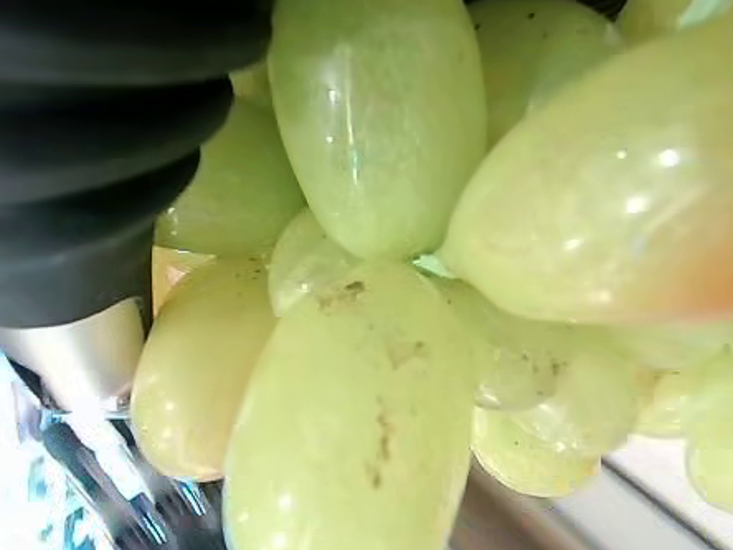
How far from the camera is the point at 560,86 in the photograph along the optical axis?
0.227ft

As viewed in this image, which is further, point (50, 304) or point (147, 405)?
point (147, 405)

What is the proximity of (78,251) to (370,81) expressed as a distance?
3.8 cm

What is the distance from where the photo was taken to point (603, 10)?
90 millimetres

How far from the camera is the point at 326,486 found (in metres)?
0.059

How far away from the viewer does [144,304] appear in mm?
82

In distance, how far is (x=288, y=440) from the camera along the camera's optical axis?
64 millimetres

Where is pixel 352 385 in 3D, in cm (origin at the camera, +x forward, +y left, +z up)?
(6.2, 0.2, -1.3)

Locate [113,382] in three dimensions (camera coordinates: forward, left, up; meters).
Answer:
(0.092, 0.044, -0.019)

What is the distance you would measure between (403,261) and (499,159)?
1.9cm

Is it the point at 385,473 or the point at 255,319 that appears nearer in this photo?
the point at 385,473

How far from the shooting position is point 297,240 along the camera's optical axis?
3.17 inches

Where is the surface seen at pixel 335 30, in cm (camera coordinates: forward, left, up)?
(6.5, 0.3, 2.9)

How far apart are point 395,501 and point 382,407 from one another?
11 millimetres

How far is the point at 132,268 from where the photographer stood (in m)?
0.068

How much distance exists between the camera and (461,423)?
6.7cm

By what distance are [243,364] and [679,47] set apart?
70 millimetres

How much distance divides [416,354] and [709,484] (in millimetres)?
78

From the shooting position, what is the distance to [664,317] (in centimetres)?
6.0

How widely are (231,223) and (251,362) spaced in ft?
0.073
